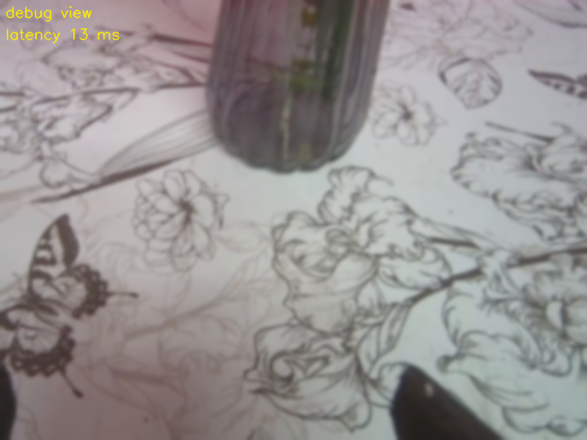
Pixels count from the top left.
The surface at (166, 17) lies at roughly 323mm from the camera.
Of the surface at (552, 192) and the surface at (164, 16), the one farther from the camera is the surface at (164, 16).
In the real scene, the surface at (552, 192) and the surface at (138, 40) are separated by 309mm, point to point.
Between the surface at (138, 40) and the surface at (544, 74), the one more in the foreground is the surface at (138, 40).
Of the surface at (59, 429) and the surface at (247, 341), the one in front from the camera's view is the surface at (59, 429).
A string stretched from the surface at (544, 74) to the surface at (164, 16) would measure 321mm.
